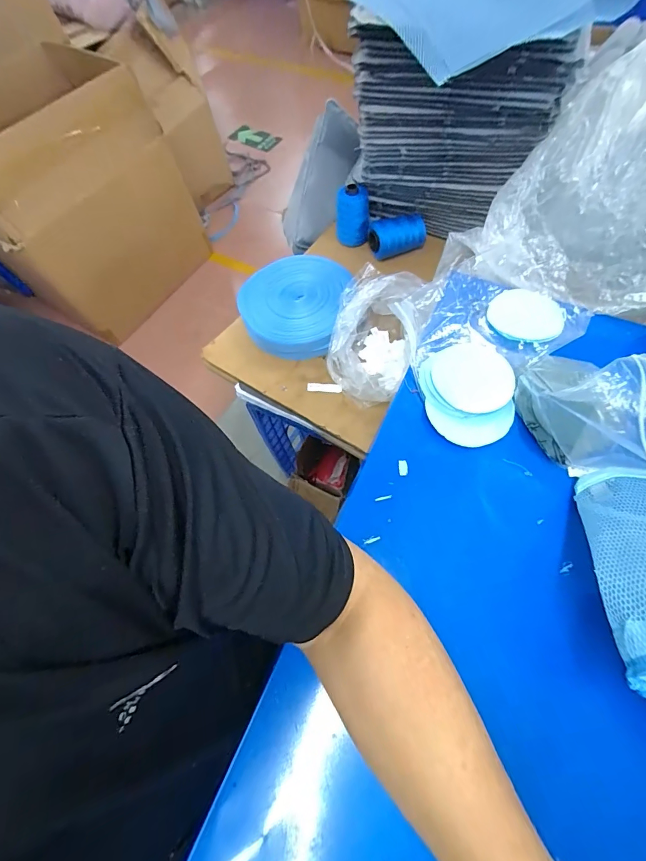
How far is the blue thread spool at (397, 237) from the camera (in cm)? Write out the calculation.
Endpoints: (368, 237), (426, 237)
Physical size ≈ 11.6 cm
Size in pixels = 426 - 368 = 58 px
Focal length ≈ 380 px
Distance = focal length * physical size / size in pixels = 380 * 11.6 / 58 = 76.0 cm
